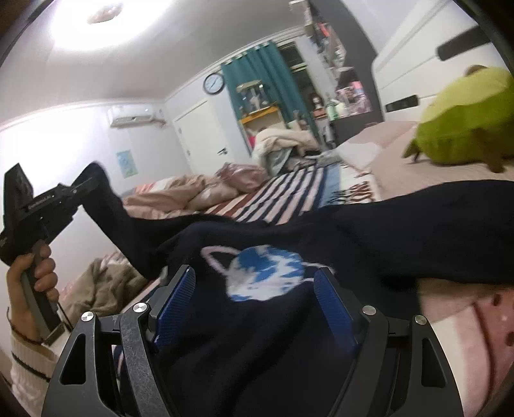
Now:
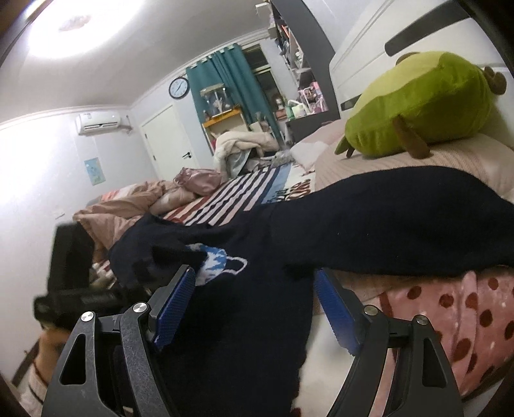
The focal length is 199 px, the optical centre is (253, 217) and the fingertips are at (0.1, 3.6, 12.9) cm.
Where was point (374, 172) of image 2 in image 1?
[465, 181]
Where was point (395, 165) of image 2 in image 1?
[478, 176]
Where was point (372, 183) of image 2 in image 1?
[466, 193]
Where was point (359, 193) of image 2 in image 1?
[454, 201]
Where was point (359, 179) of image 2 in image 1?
[452, 187]
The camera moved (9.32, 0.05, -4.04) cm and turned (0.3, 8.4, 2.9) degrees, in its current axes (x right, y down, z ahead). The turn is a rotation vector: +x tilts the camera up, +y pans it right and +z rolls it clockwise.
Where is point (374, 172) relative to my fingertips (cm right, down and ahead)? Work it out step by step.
Match in image 1: (465, 181)
Lens distortion: too large to triangulate
Depth ≈ 21.9 cm
Right of the camera ≈ 15.8 cm
Down from the camera ≈ -5.9 cm
Offset = (right, down, depth) − fingertips = (15.8, -5.9, 21.9) − (0.1, 3.6, 12.9) = (15.7, -9.5, 9.0) cm
Between the fingers? no
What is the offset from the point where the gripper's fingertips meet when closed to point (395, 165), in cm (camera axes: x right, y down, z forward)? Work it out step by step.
Match in image 1: (478, 176)
Lens distortion: too large to triangulate
Depth ≈ 22.2 cm
Right of the camera ≈ 20.1 cm
Down from the camera ≈ -7.5 cm
Offset = (right, down, depth) − fingertips = (20.1, -7.5, 22.2) − (0.1, 3.6, 12.9) = (20.0, -11.1, 9.3) cm
Between the fingers? no
